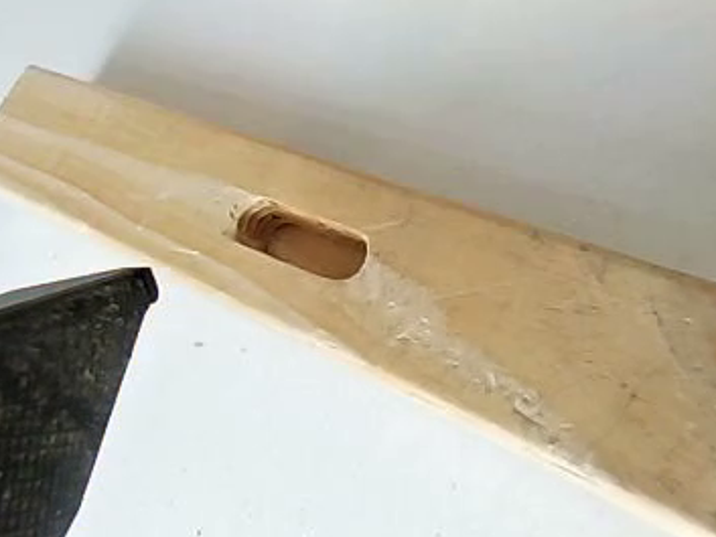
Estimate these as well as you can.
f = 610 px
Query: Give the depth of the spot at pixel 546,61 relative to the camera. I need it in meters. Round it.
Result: Roughly 0.14 meters from the viewpoint.
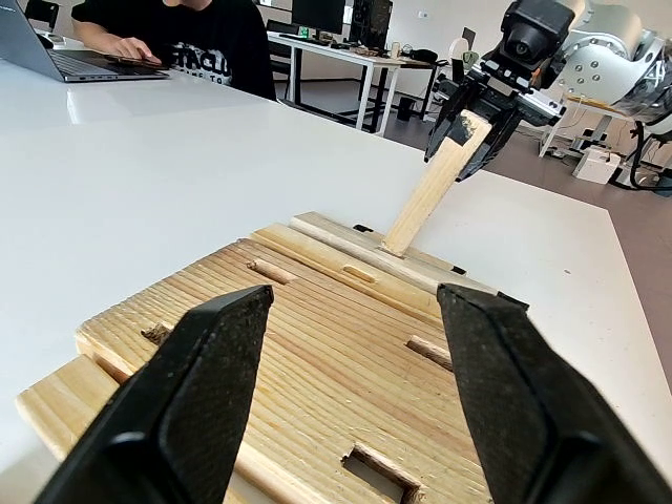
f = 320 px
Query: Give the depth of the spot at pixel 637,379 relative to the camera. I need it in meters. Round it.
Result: Roughly 0.26 meters from the viewpoint.
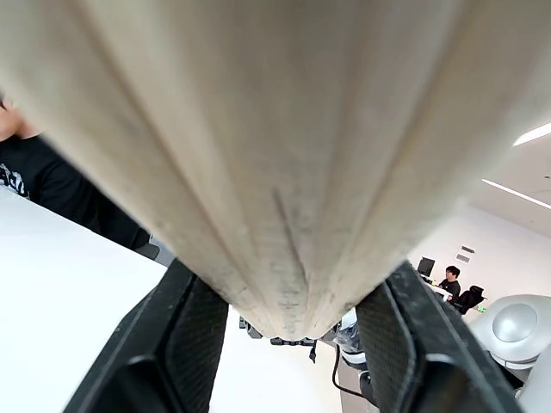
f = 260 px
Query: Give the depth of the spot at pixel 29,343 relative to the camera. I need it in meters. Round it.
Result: Roughly 0.33 meters from the viewpoint.
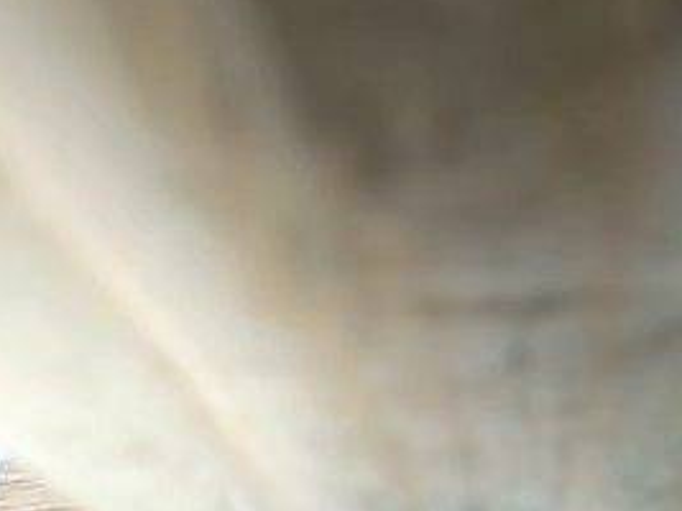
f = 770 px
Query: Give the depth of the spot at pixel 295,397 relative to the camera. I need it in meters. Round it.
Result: Roughly 0.05 meters from the viewpoint.
